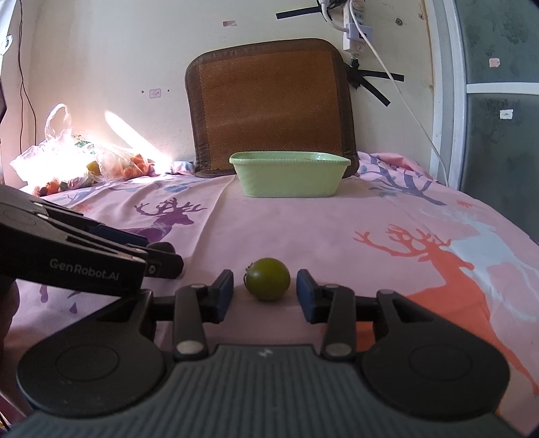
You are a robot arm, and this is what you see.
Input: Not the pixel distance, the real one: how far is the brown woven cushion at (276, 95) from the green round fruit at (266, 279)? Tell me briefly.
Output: Somewhere around 20.3 inches.
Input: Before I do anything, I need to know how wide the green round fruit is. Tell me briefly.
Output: I'd put it at 1.0 inches.
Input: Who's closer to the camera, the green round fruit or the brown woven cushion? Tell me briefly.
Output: the green round fruit
